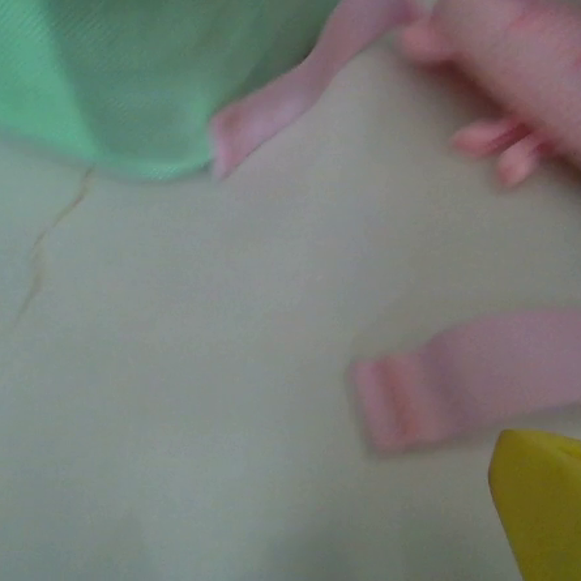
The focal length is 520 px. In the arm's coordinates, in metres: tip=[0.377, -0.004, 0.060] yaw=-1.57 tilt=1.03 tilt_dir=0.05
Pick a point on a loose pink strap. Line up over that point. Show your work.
Loose pink strap: at (496, 380)
Spot straight below the gripper: (247, 501)
Gap right in the picture ≈ 0.067 m
Gap up in the picture ≈ 0.027 m
Picture right, in the arm's axes = (cos(yaw), sin(yaw)) = (cos(-1.57), sin(-1.57)) = (0.001, -1.000)
Picture up, in the arm's axes = (-sin(yaw), cos(yaw)) = (1.000, 0.001)
Move = gap right · picture right + gap up · picture up = 0.067 · (0.001, -1.000) + 0.027 · (1.000, 0.001) = (0.027, -0.067) m
Target = tip + move = (0.377, -0.004) + (0.027, -0.067) = (0.404, -0.071) m
Length of the move = √(0.027² + (-0.067)²) = 0.072 m
Lined up before moving (within 0.02 m)? 0.072 ≥ 0.02, so no
